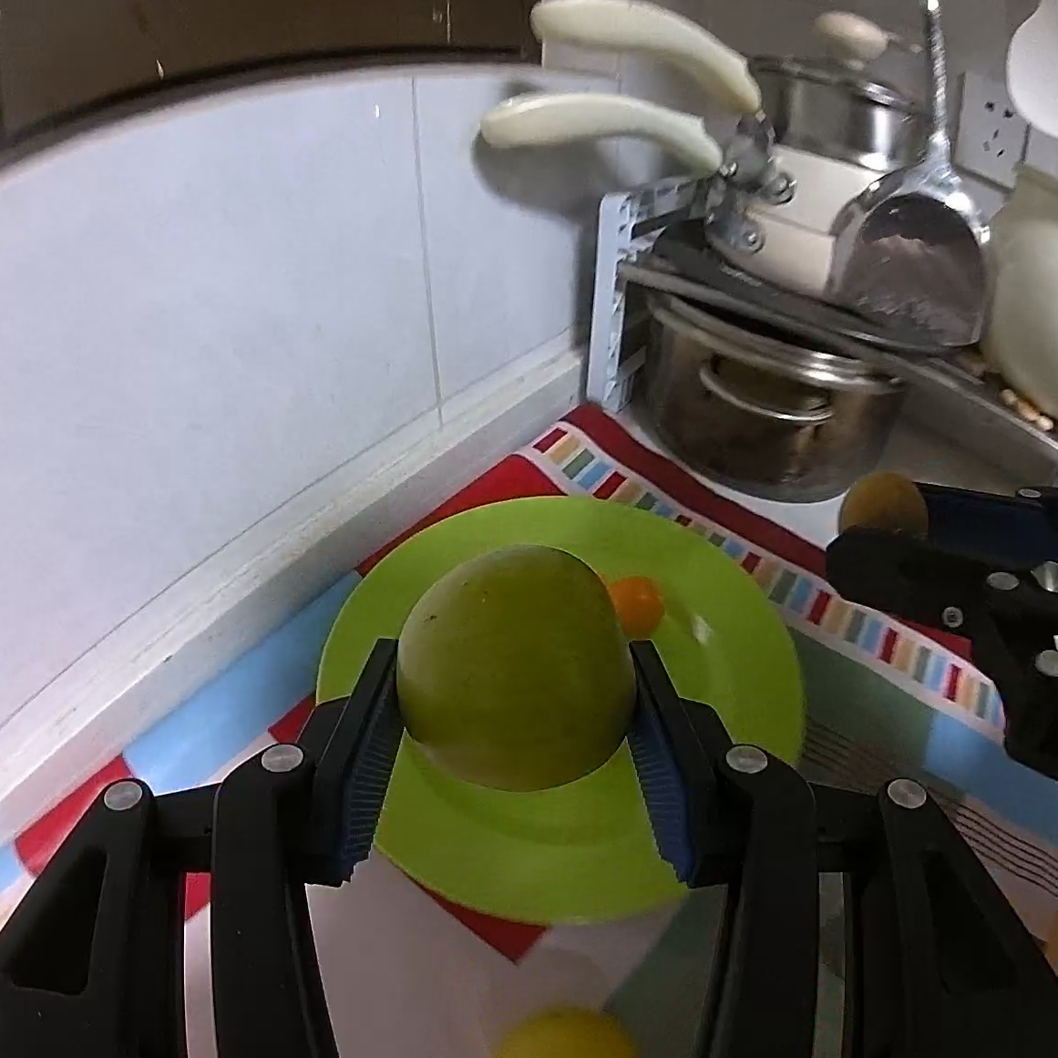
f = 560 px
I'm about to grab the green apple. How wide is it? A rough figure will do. ~4 centimeters
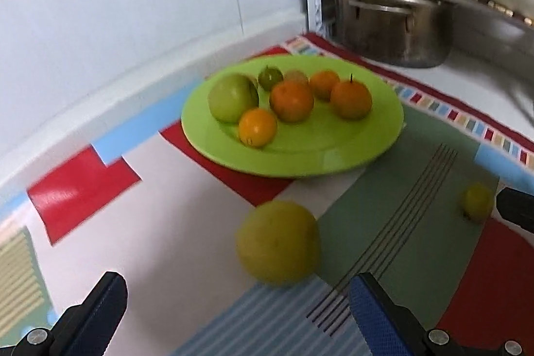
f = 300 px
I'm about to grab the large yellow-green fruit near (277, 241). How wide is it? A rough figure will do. ~5 centimeters
